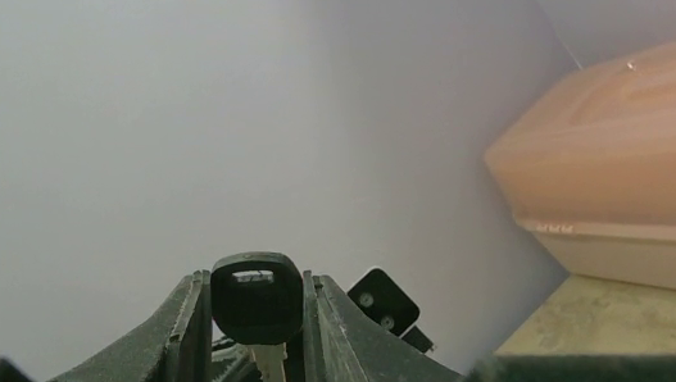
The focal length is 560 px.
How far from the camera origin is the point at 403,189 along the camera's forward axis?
756 millimetres

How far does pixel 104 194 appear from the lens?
24.96 inches

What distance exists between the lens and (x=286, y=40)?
2.307ft

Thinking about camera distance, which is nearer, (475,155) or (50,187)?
(50,187)

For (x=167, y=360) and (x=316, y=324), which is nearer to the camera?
(x=167, y=360)

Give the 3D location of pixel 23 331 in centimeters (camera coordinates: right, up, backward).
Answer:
(-36.5, -16.4, -60.9)

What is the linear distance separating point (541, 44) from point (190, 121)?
0.504m

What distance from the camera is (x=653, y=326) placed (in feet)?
2.096

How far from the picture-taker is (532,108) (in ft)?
2.485

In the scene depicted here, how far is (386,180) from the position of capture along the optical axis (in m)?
0.749

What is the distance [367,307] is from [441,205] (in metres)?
0.447

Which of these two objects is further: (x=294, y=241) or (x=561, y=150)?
(x=294, y=241)

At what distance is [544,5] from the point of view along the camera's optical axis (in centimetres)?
79.8

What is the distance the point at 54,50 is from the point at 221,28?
7.87 inches

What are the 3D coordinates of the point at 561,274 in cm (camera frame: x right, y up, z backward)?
(31.1, -11.8, -83.1)

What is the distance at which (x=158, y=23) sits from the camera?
2.129 feet

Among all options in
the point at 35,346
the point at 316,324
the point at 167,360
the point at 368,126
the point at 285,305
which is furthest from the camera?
the point at 368,126

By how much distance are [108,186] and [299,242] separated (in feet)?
0.809

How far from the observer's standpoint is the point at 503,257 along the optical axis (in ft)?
2.628

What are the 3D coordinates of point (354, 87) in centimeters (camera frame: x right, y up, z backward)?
(2.0, 13.5, -73.3)

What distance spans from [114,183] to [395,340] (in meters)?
0.610

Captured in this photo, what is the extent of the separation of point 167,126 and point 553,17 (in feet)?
1.796

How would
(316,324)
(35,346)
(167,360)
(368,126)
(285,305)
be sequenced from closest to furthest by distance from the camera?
(167,360), (316,324), (285,305), (35,346), (368,126)
